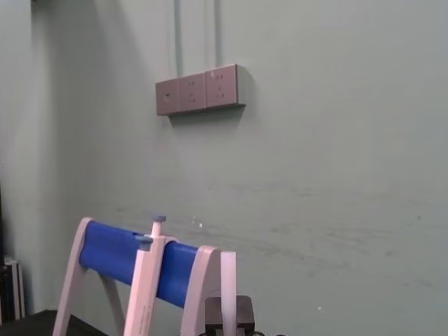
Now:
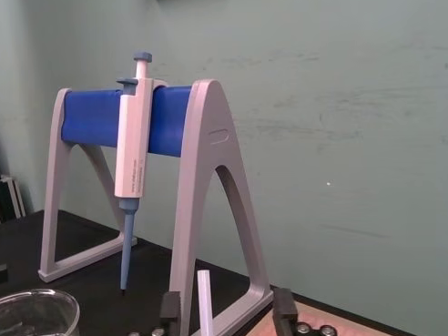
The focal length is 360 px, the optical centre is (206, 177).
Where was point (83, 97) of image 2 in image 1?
[103, 231]
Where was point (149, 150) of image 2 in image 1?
[157, 296]
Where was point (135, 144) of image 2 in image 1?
[145, 293]
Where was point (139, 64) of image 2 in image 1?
[155, 224]
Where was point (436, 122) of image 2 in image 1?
[413, 265]
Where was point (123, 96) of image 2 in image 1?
[139, 252]
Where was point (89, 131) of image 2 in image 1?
[105, 263]
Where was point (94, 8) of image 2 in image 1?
[116, 123]
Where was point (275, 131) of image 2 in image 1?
[271, 253]
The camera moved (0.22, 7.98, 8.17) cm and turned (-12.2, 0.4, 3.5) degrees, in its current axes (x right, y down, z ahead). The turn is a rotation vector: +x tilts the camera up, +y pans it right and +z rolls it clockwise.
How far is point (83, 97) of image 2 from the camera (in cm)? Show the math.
In image 1: (103, 231)
Lens distortion: small
Without the rotation = (103, 231) rotated by (12.2, -0.4, -3.5) degrees = (103, 160)
Disparity in y = 160 − 97 = 63 px
Pixels from centre = 160 − 177 = -17 px
Depth = (focal length × move down − pixels from centre × move ahead) ÷ disparity = (360 × 7.98 − (-17) × 8.17) ÷ 63 = (2872.8 − (-138.89)) ÷ 63 = 3011.69 ÷ 63 = 47.8 cm
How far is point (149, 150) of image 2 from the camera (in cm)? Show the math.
In image 1: (157, 296)
Lens distortion: small
Without the rotation = (157, 296) rotated by (12.2, -0.4, -3.5) degrees = (161, 218)
Disparity in y = 218 − 150 = 68 px
Pixels from centre = 218 − 177 = 41 px
Depth = (focal length × move down − pixels from centre × move ahead) ÷ disparity = (360 × 7.98 − 41 × 8.17) ÷ 68 = (2872.8 − 334.97) ÷ 68 = 2537.83 ÷ 68 = 37.3 cm
